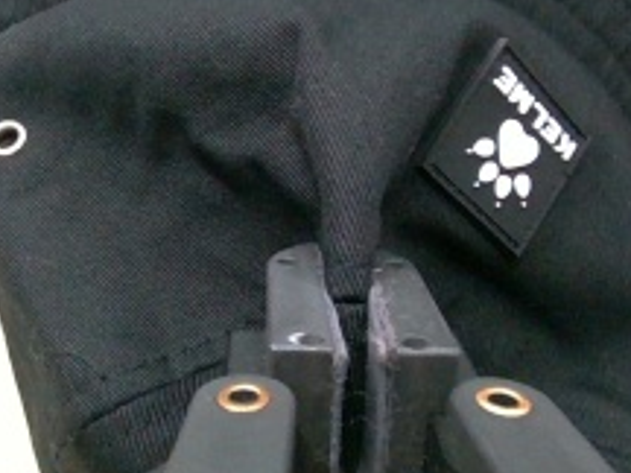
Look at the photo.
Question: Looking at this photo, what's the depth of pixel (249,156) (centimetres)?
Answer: roughly 11.0 cm

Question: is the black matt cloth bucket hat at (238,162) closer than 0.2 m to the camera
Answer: yes

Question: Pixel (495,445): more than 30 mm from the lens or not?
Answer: yes

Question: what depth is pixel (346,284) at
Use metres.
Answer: roughly 0.095 m

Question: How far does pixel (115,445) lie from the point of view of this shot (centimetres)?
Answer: roughly 9.4 cm

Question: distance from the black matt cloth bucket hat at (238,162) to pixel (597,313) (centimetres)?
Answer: roughly 7.5 cm

